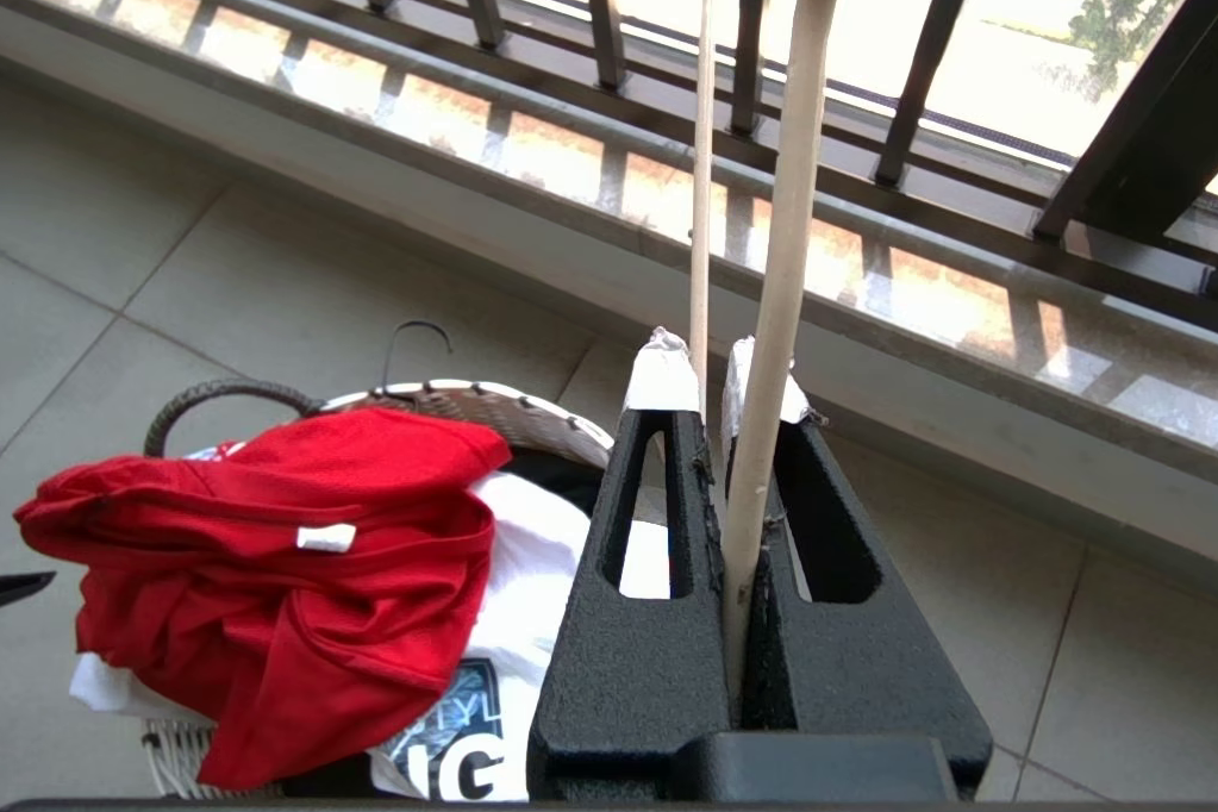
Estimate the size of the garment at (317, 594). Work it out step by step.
True span ≈ 24.6 cm
Opposite edges: (78, 644), (488, 560)
Span in pixels = √((488 - 78)² + (644 - 560)²) = 419 px
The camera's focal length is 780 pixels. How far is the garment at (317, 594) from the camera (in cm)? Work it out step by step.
Depth = focal length · true span / span in pixels = 780 · 24.6 / 419 = 45.8 cm
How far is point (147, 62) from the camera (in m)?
0.87
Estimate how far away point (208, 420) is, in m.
0.94
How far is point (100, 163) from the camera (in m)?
1.11
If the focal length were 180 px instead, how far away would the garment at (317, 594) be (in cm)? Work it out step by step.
Depth = focal length · true span / span in pixels = 180 · 24.6 / 419 = 10.6 cm
